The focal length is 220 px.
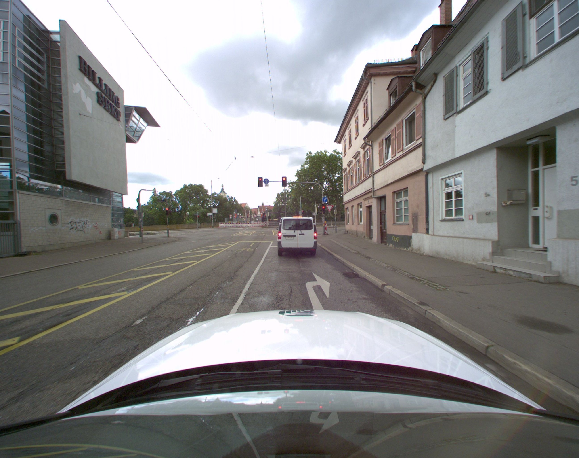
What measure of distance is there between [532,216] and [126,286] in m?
11.1

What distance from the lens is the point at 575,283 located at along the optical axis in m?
4.32

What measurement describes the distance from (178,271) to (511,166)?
35.1 feet

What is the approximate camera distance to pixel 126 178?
22.9 metres

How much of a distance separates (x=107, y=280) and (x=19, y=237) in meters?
11.9

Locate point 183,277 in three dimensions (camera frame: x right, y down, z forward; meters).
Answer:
(-3.32, 1.48, 6.54)

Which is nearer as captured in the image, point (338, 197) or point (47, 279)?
point (47, 279)

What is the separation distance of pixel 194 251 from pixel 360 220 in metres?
13.7

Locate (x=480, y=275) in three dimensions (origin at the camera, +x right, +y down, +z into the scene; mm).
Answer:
(4727, 1199, 5471)

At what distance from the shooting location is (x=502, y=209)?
20.2ft

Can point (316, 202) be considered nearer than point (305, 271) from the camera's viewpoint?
No

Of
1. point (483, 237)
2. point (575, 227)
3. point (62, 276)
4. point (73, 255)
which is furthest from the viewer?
point (73, 255)

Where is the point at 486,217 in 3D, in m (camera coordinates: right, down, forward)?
(5.77, -0.29, 6.49)

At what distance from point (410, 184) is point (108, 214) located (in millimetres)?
26291

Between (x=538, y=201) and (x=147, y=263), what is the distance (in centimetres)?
1341

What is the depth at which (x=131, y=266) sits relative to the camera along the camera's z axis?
8.48 metres

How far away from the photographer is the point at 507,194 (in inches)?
242

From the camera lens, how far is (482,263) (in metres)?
6.11

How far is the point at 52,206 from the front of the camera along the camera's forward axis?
14906 mm

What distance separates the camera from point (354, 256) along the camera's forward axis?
939 cm

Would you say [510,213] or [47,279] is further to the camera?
[47,279]

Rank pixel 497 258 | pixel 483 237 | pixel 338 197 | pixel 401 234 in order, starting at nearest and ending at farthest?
pixel 497 258
pixel 483 237
pixel 401 234
pixel 338 197

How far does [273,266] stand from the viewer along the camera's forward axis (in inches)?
316
